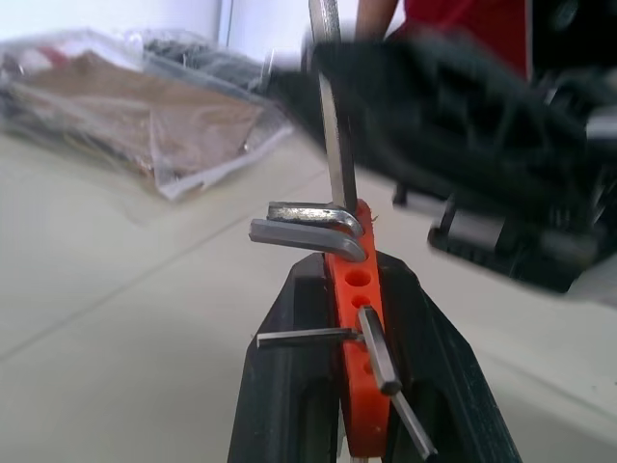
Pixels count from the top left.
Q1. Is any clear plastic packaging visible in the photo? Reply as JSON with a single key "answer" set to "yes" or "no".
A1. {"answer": "yes"}

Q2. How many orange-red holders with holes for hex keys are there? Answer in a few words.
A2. Just one

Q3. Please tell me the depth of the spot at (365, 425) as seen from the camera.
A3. Somewhere near 61 mm.

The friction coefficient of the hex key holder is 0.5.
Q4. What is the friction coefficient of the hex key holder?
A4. The friction coefficient of the hex key holder is 0.5.

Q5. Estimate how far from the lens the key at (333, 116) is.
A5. 67 mm, roughly.

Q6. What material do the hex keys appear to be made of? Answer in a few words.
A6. Metal

